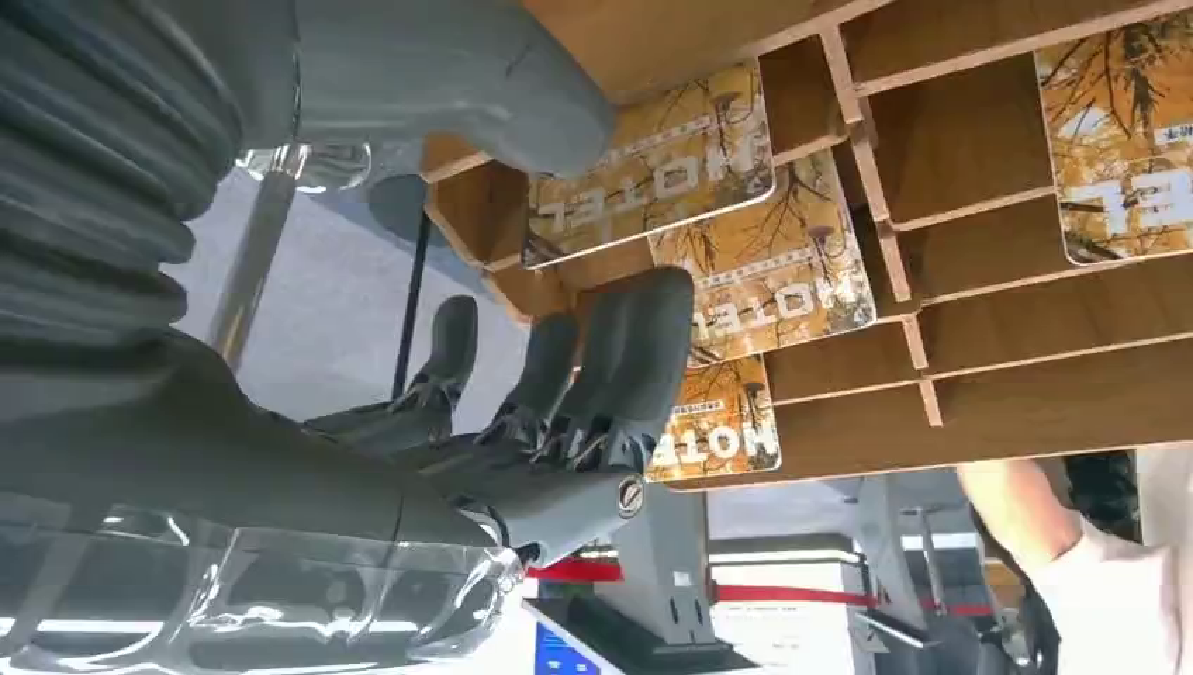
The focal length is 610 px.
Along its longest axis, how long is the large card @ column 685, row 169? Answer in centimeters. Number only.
5.0
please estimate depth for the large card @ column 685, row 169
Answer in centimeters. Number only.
11.3
